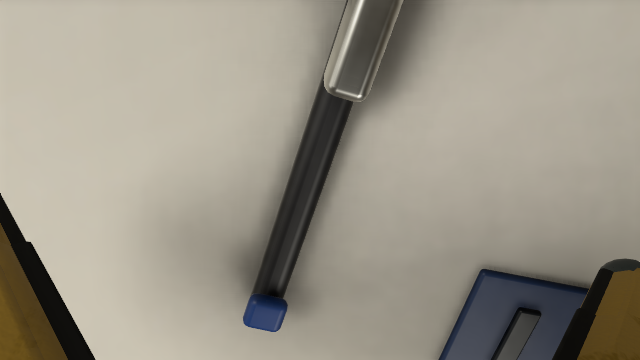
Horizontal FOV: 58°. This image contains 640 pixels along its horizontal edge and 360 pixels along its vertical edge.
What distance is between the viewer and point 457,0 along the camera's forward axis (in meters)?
0.142

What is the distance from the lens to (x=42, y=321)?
7.6 centimetres

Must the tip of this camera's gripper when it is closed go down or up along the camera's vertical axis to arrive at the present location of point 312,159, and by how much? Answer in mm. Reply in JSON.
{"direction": "up", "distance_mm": 26}

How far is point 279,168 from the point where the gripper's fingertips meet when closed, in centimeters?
5.3

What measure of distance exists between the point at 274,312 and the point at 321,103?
0.065 metres

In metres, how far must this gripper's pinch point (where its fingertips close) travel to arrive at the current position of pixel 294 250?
0.051

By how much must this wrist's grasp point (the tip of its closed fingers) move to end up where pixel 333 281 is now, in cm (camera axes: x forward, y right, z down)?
(6.6, 0.7, 1.2)

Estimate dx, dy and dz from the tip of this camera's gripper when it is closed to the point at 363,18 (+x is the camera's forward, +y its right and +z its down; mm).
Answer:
(9, 13, -55)

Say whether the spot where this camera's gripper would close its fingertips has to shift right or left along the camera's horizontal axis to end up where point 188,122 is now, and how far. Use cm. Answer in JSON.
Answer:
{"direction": "left", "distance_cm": 3.2}

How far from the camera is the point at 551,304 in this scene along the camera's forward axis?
0.610 ft

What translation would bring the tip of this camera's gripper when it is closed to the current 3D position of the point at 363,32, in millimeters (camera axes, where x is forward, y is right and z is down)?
(11, 13, -53)

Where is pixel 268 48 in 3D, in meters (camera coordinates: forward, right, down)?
(0.147, -0.013, -0.033)

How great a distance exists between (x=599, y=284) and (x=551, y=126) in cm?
6.3

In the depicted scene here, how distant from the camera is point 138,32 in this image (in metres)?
0.144

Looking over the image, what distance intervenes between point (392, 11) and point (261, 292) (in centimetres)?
9.2

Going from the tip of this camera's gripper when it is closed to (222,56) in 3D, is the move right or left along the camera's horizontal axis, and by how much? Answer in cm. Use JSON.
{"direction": "left", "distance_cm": 2.2}

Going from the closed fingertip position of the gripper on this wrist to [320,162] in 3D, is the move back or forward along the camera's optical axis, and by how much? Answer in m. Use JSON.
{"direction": "forward", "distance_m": 0.037}

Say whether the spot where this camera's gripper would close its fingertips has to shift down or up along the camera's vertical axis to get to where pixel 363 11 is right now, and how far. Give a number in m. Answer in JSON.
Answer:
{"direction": "up", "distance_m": 0.057}

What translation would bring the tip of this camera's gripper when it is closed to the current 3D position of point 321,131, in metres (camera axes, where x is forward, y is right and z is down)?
(0.033, 0.004, -0.033)

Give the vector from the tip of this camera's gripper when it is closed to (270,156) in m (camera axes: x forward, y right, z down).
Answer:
(0.045, -0.011, -0.027)
